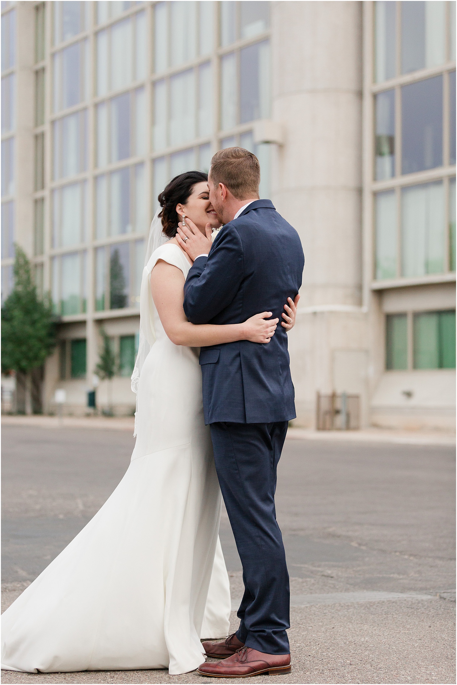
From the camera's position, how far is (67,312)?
42094 millimetres

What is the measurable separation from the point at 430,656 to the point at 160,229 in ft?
7.66

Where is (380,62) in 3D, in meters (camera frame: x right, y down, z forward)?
(4.91, -9.03, 28.20)

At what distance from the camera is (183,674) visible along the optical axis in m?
3.46

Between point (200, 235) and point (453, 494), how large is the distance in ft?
25.4

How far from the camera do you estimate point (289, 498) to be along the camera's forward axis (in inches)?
400

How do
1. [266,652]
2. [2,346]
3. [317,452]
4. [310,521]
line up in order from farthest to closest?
[2,346] > [317,452] > [310,521] > [266,652]

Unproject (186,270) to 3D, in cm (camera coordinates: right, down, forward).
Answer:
(-18, -31, 381)

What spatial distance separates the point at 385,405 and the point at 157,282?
24584 mm

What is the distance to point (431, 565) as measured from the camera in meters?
6.19

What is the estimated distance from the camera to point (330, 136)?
2841 cm

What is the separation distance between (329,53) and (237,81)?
5.09m

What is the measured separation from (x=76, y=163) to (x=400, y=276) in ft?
65.3

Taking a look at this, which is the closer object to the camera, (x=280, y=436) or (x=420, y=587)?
(x=280, y=436)

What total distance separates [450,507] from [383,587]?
4.32 meters

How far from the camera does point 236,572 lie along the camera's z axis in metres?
5.81

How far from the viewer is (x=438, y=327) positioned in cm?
2697

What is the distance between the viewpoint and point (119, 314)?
38000mm

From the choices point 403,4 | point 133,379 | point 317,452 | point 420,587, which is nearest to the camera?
point 133,379

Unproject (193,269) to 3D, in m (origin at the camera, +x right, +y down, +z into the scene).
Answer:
(-0.15, -0.31, 3.67)

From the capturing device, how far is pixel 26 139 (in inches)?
1779

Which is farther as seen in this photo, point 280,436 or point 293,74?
point 293,74

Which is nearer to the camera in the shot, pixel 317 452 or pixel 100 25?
pixel 317 452
